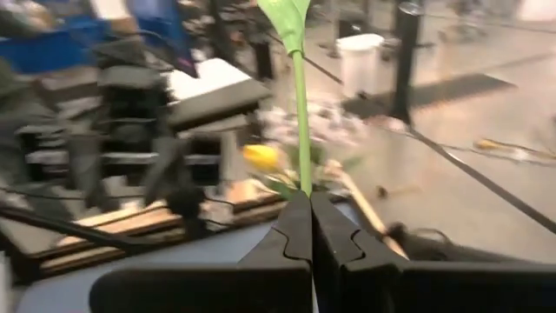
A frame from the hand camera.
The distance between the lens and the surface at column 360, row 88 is 127.1 inches.
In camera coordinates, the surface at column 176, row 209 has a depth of 24.0 inches.
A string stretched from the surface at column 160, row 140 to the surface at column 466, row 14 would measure 231.1 inches.
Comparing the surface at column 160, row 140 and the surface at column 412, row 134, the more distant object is the surface at column 412, row 134.
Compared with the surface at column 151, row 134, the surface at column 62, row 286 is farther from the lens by 12.0 inches.
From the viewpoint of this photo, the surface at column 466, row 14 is 182.2 inches away.
